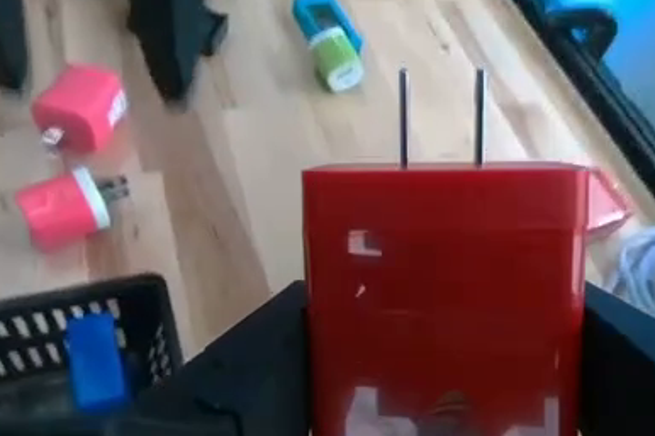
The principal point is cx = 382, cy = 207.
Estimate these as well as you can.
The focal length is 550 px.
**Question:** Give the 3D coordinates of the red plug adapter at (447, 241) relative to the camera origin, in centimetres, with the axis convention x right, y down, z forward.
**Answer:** [0.8, 0.6, 8.4]

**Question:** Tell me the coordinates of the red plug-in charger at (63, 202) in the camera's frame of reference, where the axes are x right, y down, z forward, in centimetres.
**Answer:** [-16.2, -0.1, 26.9]

